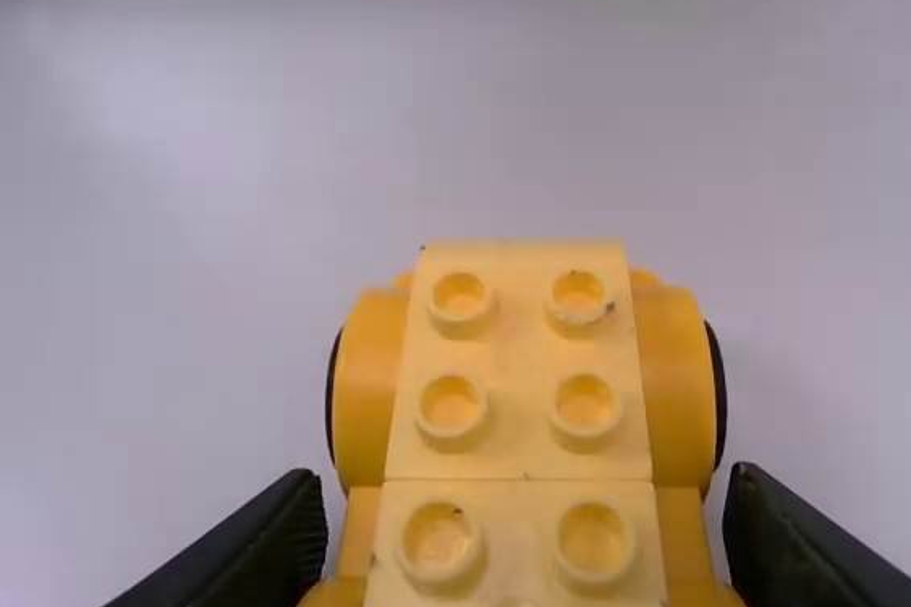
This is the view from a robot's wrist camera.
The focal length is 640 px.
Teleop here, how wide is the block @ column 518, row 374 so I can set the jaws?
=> roughly 2.8cm
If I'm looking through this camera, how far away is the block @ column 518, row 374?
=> The depth is 7.3cm.
